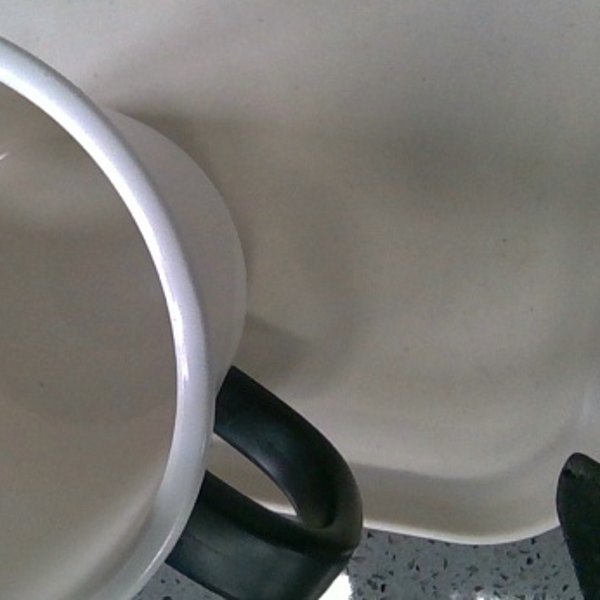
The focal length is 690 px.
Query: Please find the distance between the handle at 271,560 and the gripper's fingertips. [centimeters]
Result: roughly 1.6 centimeters
